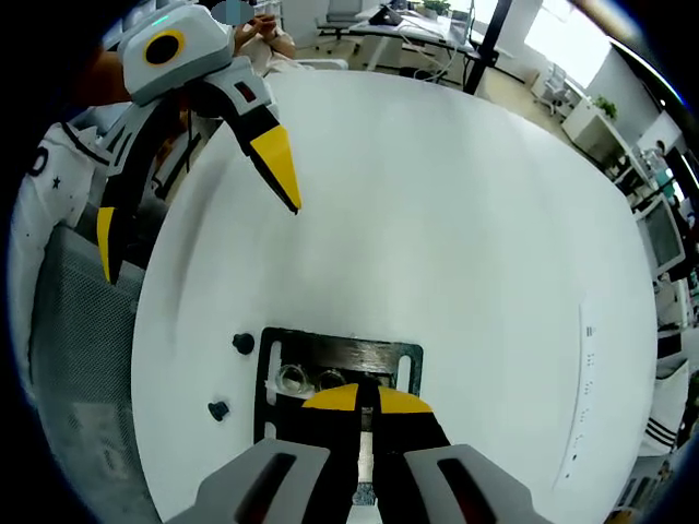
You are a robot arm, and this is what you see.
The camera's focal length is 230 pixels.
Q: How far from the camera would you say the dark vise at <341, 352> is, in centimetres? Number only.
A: 14.8
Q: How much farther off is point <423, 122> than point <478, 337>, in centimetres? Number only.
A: 9.1
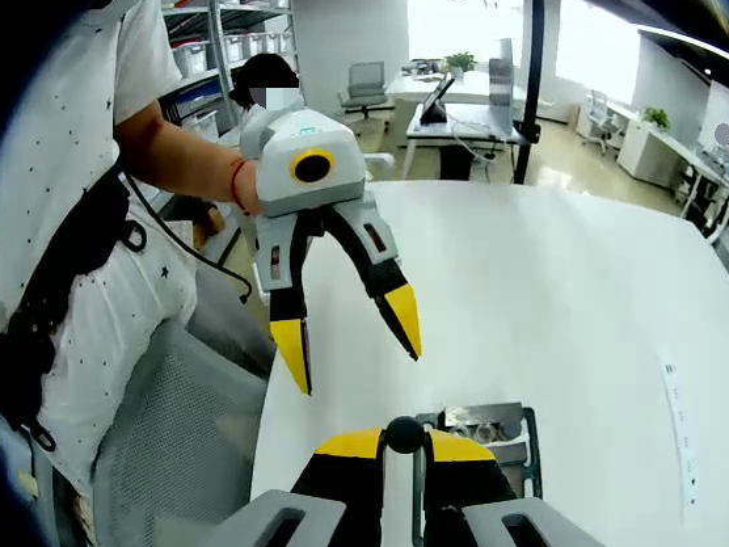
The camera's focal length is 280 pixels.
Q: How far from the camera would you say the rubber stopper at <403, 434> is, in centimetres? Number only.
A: 11.1
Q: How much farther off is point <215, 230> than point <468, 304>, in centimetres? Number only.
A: 140.3
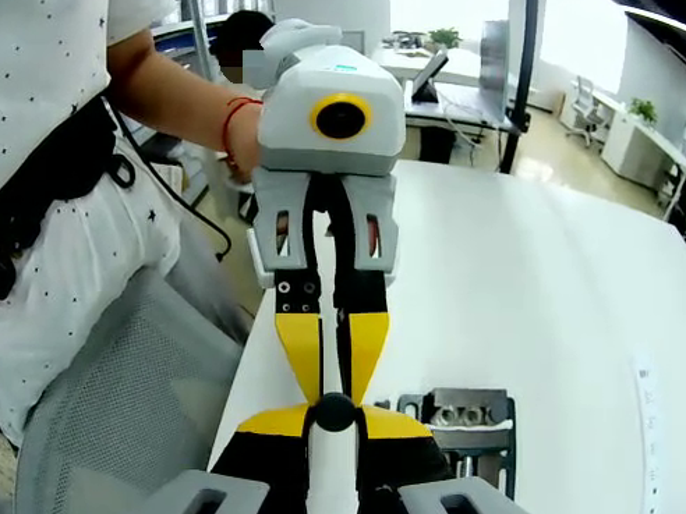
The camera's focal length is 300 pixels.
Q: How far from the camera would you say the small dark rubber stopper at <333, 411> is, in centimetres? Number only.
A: 11.4
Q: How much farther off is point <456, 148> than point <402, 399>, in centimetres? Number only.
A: 148.7
